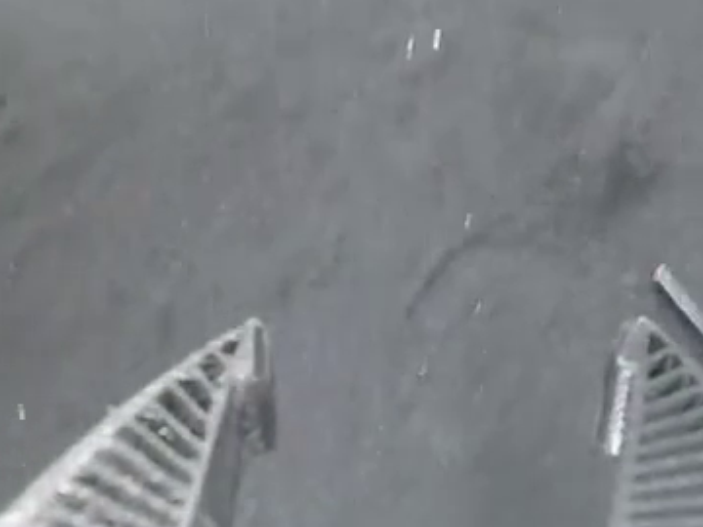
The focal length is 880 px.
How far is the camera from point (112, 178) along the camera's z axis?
0.668 feet

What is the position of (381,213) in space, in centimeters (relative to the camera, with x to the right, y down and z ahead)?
(0.7, -1.1, 20.2)

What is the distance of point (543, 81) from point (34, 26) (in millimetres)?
123

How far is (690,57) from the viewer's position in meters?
0.213

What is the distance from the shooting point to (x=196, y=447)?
10.5 cm

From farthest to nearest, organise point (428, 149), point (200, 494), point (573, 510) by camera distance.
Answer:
point (428, 149), point (573, 510), point (200, 494)

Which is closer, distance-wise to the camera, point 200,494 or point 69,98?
point 200,494

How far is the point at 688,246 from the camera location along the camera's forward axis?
0.200 meters

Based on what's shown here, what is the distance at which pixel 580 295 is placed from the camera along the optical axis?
0.646 ft

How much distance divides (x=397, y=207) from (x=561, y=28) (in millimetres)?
62

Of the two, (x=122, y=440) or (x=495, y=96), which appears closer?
(x=122, y=440)

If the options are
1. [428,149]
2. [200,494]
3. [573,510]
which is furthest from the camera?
[428,149]

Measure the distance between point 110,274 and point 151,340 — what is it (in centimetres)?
1.8

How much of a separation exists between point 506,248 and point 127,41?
0.103 metres

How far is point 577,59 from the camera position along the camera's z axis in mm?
212

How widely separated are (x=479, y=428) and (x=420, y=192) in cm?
5.4

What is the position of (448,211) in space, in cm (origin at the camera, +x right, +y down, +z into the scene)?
(2.2, -1.2, 20.2)

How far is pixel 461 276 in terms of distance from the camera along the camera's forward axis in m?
0.198

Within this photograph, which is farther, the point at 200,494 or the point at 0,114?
the point at 0,114

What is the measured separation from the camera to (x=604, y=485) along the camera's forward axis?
0.186 m

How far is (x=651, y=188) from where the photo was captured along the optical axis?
0.668 ft

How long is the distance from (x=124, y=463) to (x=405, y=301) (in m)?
0.105

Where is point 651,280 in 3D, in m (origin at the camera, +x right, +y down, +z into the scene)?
(0.067, 0.004, 0.198)
